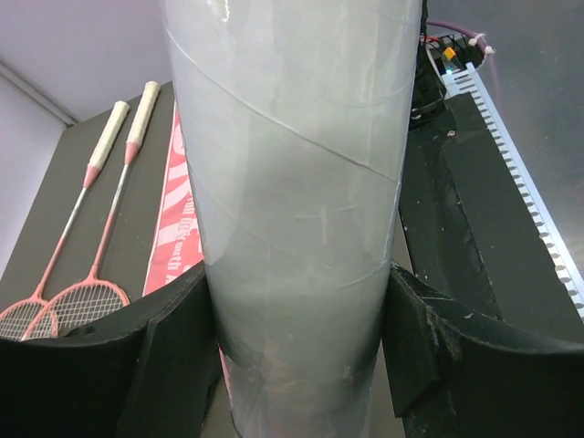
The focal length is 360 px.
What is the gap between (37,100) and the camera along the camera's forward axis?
2.698 feet

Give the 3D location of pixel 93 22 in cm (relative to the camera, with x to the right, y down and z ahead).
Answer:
(-39.7, -38.6, 68.9)

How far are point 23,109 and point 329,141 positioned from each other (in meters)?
0.984

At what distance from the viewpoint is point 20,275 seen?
61.7cm

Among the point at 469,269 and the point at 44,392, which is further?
the point at 469,269

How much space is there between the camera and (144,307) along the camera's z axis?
0.091 m

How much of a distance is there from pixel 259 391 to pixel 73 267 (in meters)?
0.567

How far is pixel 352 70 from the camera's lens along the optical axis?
0.070 meters

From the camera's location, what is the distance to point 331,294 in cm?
9.4

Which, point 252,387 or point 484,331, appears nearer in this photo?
point 484,331

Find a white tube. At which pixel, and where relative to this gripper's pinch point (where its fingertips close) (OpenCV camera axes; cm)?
[292,209], offset (-0.2, -2.1, -6.9)

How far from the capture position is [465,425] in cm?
7.0

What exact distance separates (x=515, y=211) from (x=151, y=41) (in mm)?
735

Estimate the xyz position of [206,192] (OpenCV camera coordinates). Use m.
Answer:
(-0.022, -0.006, 0.087)

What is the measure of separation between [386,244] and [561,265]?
0.932 ft

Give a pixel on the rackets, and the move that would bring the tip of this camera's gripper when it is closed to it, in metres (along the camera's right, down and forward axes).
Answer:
(78, 306), offset (-0.315, 0.105, 0.358)

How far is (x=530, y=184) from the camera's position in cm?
34.3

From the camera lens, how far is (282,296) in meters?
0.093
